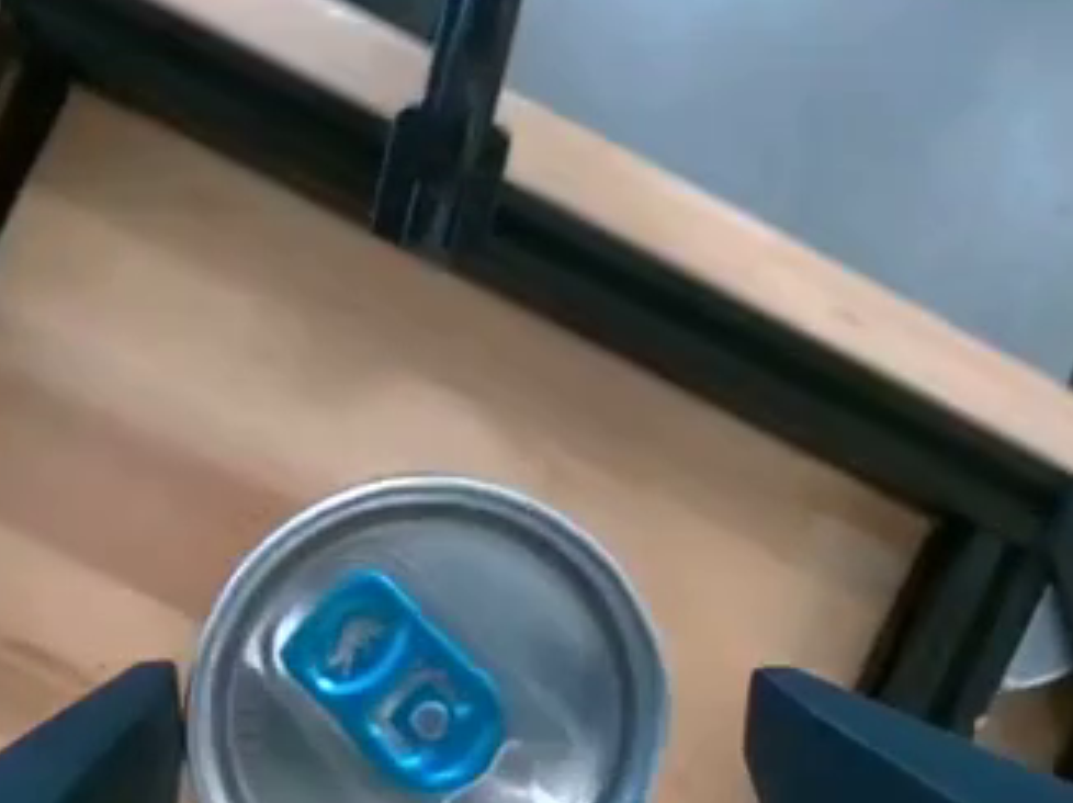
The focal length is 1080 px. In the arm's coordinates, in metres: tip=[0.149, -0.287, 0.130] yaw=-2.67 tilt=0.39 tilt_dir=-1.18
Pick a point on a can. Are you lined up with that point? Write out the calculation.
Can: at (429, 686)
Spot straight below the gripper: (481, 699)
Gap right in the picture ≈ -0.006 m
Gap up in the picture ≈ 0.002 m
Picture right, in the arm's axes = (cos(yaw), sin(yaw)) = (cos(-2.67), sin(-2.67)) = (-0.891, -0.454)
Picture up, in the arm's axes = (-sin(yaw), cos(yaw)) = (0.454, -0.891)
Move = gap right × picture right + gap up × picture up = -0.006 × (-0.891, -0.454) + 0.002 × (0.454, -0.891) = (0.006, 0.001) m
Goal = tip + move = (0.149, -0.287) + (0.006, 0.001) = (0.155, -0.286) m
Length of the move = √(0.006² + 0.001²) = 0.006 m
Lined up (within 0.02 m)? 0.006 < 0.02, so yes
